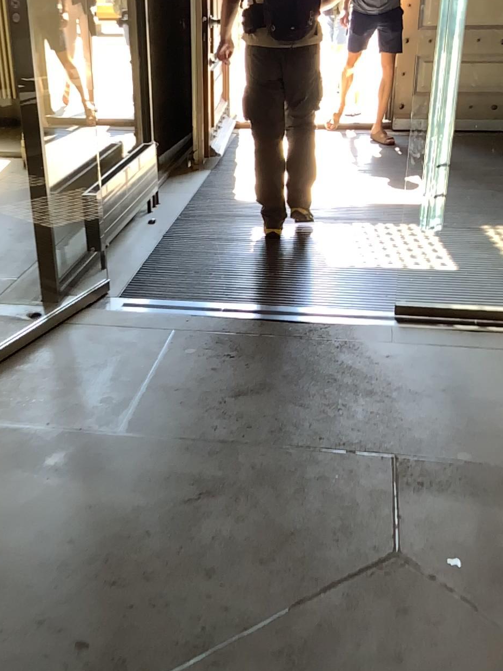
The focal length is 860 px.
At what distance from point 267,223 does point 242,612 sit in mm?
2729

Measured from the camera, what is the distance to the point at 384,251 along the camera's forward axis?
14.6ft

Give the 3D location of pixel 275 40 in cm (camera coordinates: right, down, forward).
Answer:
(11, -142, 415)

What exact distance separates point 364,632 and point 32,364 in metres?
1.78

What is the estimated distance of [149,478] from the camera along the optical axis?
8.45ft

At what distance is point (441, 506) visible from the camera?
246 cm

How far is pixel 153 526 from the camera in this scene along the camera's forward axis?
2360mm

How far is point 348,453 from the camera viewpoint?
2.71 m

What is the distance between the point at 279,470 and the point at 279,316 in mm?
1170

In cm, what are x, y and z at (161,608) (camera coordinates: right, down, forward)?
(-22, 66, 207)

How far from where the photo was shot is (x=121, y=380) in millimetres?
3144

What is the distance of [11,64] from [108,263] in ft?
3.67

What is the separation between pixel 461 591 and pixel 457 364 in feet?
4.17

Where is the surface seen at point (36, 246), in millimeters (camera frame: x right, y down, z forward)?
(-938, -385, 3719)

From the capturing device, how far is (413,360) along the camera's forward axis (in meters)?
3.30

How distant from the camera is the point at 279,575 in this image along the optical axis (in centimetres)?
219

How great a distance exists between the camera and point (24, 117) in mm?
3509
